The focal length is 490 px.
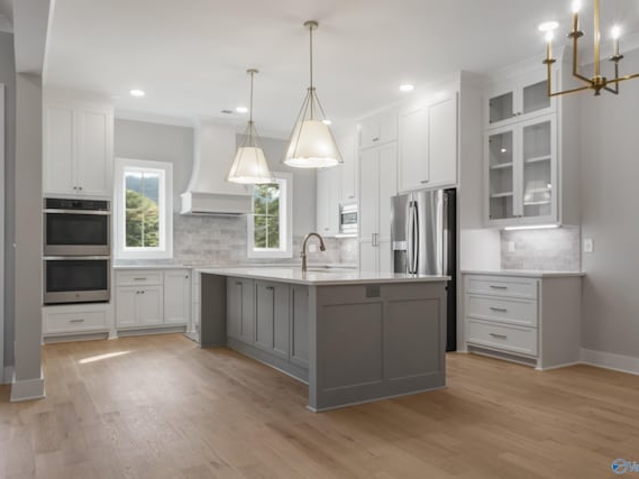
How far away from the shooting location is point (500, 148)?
16.5ft

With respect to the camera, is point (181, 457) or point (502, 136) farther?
point (502, 136)

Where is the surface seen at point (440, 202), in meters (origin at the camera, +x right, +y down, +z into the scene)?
(1.26, -0.38, 5.11)

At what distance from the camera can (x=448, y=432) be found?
277cm

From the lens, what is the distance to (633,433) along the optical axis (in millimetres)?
2780

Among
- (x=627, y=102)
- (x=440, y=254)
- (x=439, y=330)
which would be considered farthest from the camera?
(x=440, y=254)

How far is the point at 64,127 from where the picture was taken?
547cm

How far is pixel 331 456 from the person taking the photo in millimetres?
2437

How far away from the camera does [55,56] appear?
14.8 feet

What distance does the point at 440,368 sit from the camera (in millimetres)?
3669

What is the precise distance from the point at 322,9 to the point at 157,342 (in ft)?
12.9

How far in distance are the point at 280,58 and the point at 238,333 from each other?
2.75m

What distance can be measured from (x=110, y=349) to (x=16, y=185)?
231 centimetres

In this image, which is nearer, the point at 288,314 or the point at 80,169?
the point at 288,314

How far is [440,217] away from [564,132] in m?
1.36

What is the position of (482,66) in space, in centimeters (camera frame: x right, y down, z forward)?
(160, -170, 487)

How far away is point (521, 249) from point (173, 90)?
415 cm

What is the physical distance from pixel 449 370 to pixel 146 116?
16.0 ft

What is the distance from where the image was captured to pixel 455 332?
5.09 meters

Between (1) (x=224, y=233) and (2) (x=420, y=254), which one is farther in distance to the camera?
(1) (x=224, y=233)

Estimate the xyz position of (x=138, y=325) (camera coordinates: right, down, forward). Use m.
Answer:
(-2.20, 1.05, 5.91)

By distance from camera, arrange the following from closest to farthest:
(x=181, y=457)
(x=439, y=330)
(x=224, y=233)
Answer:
(x=181, y=457) < (x=439, y=330) < (x=224, y=233)

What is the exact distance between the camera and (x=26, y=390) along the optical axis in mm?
3349
